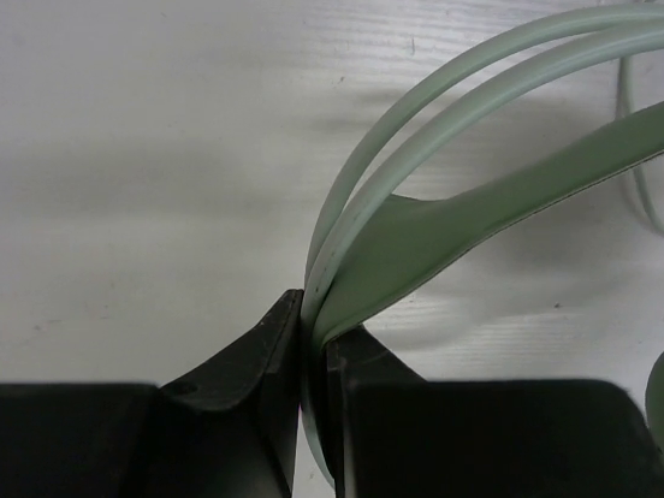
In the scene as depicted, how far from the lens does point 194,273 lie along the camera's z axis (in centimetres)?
22.1

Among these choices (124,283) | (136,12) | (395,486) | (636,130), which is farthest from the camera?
(124,283)

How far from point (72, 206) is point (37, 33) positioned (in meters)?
0.070

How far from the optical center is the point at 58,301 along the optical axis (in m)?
0.218

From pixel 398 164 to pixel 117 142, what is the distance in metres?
0.140

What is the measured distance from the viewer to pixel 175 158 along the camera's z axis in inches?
8.08

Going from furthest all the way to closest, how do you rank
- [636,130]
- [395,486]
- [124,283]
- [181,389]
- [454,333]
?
[454,333] → [124,283] → [636,130] → [181,389] → [395,486]

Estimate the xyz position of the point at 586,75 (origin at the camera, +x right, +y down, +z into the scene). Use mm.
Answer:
(119, -81, 215)

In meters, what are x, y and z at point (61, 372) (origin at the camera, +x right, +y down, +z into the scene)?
(-0.130, 0.059, 0.228)

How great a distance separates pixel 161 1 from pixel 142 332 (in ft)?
0.478

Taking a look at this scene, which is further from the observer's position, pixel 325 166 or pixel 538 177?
pixel 325 166

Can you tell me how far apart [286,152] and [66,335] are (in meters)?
0.135

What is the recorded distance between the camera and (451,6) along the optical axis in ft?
0.657

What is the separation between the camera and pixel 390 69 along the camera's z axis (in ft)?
0.671

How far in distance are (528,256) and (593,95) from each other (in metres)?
0.082

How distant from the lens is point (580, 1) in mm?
205

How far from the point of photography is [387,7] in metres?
0.198

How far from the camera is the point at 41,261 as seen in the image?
21.2cm

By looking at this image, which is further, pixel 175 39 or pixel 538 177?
pixel 175 39

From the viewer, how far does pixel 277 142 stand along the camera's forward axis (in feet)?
0.682

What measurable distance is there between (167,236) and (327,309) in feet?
0.418

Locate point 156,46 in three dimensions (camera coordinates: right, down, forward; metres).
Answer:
(-0.071, -0.083, 0.192)

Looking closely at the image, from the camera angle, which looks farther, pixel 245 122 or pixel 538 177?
pixel 245 122
